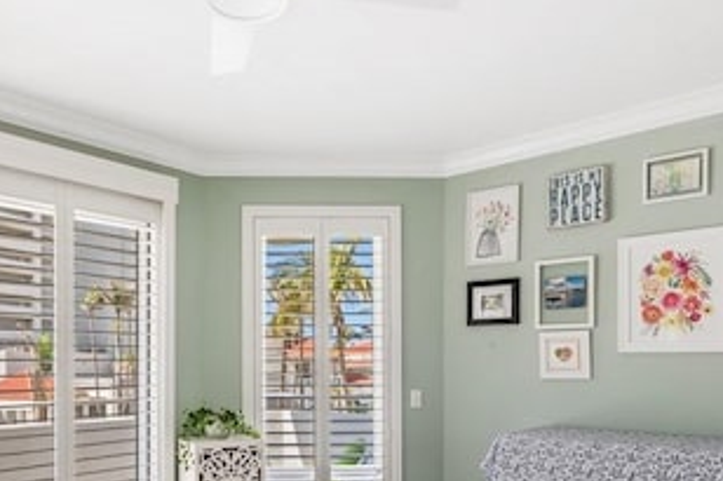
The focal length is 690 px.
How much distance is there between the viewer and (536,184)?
4.08 metres

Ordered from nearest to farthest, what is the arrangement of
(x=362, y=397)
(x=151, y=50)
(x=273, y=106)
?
(x=151, y=50) → (x=273, y=106) → (x=362, y=397)

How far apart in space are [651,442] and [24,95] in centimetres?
323

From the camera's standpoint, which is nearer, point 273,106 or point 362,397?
point 273,106

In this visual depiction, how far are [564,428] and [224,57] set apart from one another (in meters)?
2.57

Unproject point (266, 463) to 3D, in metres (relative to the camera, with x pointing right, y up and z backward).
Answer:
(-0.56, -1.31, -3.87)

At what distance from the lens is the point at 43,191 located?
3277 mm

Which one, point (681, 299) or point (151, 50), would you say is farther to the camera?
point (681, 299)

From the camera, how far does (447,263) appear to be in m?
4.38

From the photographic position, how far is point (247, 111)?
349 cm

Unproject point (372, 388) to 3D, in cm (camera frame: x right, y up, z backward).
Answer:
(5, -91, -418)

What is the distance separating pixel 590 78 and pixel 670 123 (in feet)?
2.00

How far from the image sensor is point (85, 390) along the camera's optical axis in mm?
3341

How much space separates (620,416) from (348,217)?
6.18ft

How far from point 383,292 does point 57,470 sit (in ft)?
7.04

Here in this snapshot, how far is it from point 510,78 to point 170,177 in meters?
1.91

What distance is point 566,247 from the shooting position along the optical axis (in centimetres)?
392

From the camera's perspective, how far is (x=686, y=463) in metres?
2.86

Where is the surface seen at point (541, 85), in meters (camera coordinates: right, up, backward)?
(0.79, 0.68, -3.36)

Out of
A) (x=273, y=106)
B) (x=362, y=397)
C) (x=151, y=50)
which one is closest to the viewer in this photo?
(x=151, y=50)

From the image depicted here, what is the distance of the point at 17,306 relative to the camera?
10.1 ft

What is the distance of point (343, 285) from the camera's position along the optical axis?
4250 mm
